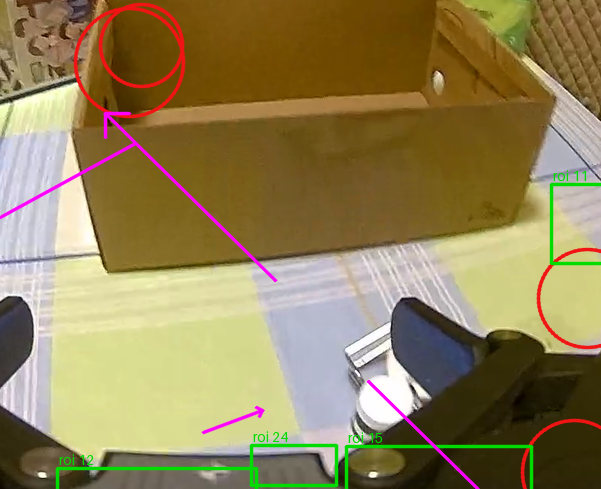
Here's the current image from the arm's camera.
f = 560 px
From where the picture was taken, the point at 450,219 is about 43cm away.
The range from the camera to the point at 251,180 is 35cm.
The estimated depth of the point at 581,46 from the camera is 91cm.
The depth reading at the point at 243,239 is 40cm.
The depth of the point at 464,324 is 39cm.
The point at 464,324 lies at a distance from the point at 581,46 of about 79cm.
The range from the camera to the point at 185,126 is 31cm.
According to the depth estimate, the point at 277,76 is 54cm from the camera.
